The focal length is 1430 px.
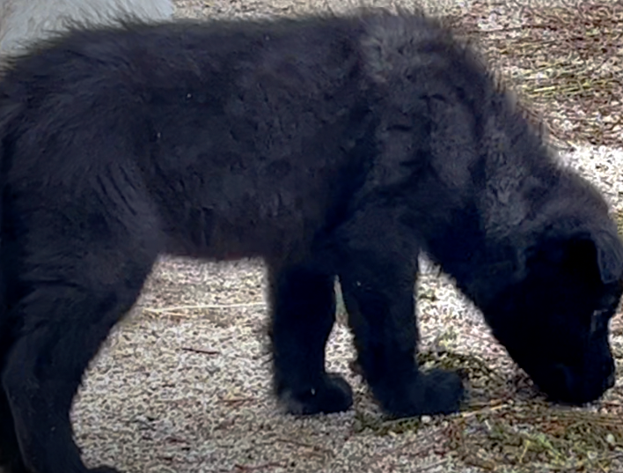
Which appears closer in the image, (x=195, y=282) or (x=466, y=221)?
(x=466, y=221)

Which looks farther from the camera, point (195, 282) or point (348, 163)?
point (195, 282)

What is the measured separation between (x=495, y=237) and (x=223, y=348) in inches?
36.0

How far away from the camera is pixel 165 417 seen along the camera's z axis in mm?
3446

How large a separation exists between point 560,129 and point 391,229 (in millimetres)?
2238

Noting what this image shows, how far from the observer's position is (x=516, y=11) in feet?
21.3

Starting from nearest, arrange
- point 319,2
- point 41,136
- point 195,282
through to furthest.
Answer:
point 41,136 < point 195,282 < point 319,2

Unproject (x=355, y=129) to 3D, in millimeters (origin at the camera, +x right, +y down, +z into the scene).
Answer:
(99, -240, 3210)

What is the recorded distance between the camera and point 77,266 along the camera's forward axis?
289 cm

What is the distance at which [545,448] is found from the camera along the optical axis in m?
3.29

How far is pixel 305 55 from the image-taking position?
3.18m

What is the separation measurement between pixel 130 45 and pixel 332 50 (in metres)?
0.46

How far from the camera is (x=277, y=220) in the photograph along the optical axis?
3134 mm

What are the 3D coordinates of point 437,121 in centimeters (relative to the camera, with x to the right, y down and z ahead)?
(29, -26, 331)

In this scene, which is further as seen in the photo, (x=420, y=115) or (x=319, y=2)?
(x=319, y=2)

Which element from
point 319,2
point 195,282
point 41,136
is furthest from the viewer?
point 319,2

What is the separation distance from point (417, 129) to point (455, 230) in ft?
0.84

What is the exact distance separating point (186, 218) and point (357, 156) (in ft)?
1.39

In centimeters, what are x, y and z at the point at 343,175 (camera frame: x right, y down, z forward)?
(7, -14, 320)

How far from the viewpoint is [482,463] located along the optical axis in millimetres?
3201

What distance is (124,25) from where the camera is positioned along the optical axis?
3171 mm

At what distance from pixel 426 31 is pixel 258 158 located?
62cm

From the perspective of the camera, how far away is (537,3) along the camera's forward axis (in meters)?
6.72
